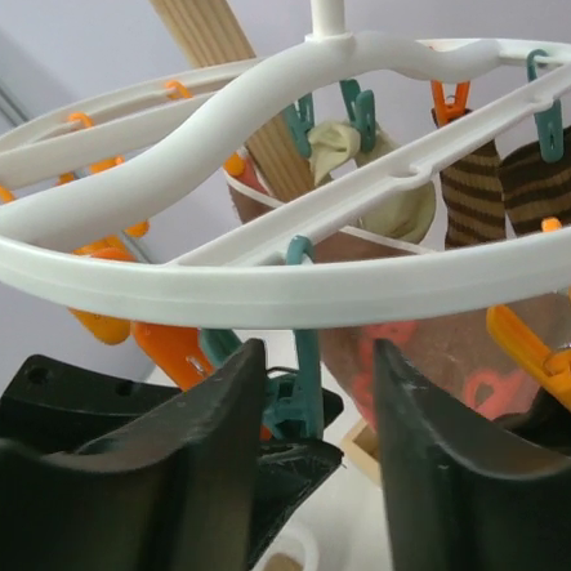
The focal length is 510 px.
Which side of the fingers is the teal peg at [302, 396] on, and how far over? left by 0.5cm
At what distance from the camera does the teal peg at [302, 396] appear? 15.8cm
